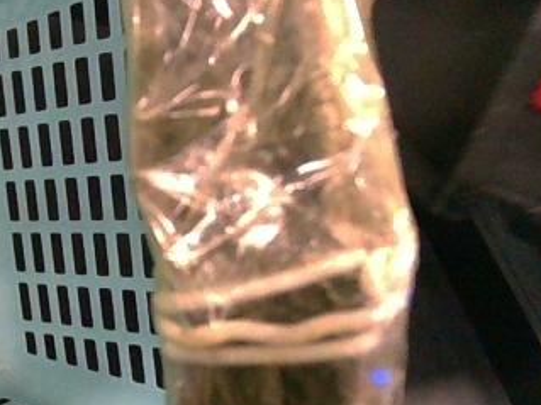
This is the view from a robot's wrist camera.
The distance between the lens and the point at (89, 380) is 31 cm.
In this image, the depth of the point at (46, 166) is roughly 31 cm.
The range from the camera to the point at (68, 33) is 29 cm.
Seen from the camera, the point at (22, 346) lies at a depth of 33 cm.
